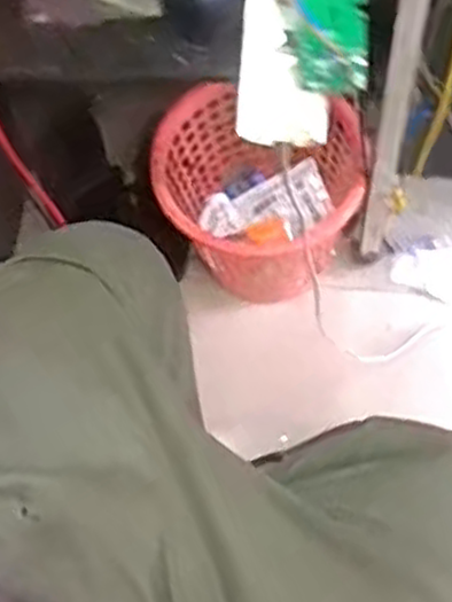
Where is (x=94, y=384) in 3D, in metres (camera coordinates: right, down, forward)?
(-0.087, 0.056, 0.587)

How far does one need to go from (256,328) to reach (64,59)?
647mm

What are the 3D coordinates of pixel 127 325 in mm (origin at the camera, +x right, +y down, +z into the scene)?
(-69, 17, 616)

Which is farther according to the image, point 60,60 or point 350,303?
point 350,303

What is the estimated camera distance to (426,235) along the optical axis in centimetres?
127.0

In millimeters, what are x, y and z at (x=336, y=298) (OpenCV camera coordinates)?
(163, -4, 1253)

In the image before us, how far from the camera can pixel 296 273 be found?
3.895 ft

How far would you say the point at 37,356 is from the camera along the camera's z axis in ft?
1.944

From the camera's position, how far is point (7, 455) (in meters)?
0.556

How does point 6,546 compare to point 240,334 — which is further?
point 240,334

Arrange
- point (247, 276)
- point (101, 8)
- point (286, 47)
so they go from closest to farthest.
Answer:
1. point (286, 47)
2. point (101, 8)
3. point (247, 276)

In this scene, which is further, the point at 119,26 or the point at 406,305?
the point at 406,305

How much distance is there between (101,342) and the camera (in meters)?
0.604

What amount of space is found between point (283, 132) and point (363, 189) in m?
0.578

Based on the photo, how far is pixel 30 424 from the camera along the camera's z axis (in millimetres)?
569

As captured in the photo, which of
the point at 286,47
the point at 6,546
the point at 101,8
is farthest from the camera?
the point at 101,8

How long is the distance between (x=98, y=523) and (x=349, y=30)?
333 mm

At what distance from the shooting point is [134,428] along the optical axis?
1.901ft

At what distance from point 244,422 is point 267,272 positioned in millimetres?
208

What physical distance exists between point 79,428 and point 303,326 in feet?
2.166

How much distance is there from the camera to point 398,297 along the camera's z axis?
4.118 feet

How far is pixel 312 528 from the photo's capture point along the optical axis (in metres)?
0.543

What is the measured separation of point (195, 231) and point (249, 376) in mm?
249
